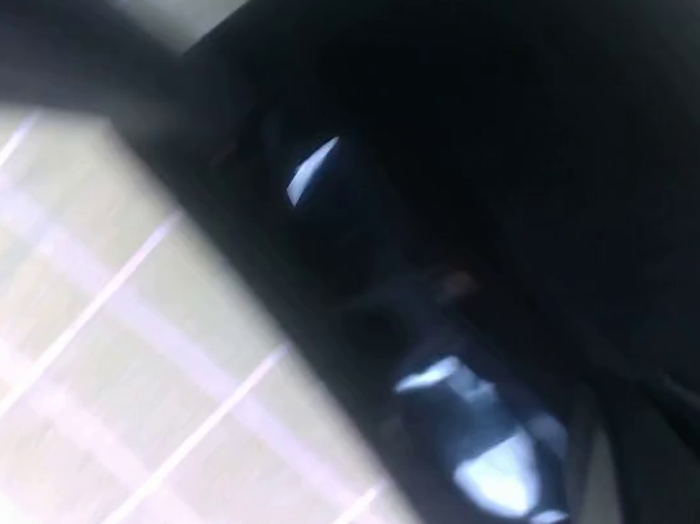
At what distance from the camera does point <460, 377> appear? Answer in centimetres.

23 cm

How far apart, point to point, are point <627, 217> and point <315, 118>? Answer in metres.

0.09 m

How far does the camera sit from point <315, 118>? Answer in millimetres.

221 mm

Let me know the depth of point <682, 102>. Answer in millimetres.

219 mm

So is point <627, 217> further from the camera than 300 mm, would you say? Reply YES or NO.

NO

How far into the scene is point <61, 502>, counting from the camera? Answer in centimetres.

24 cm

